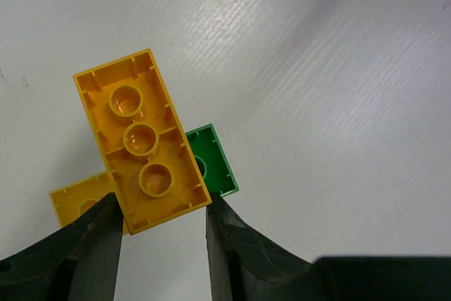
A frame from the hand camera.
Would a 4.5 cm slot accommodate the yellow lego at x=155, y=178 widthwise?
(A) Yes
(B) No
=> (A)
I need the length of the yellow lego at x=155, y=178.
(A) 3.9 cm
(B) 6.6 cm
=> (B)
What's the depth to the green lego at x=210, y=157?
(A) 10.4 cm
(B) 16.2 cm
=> (B)
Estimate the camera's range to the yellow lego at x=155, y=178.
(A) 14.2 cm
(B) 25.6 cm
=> (A)
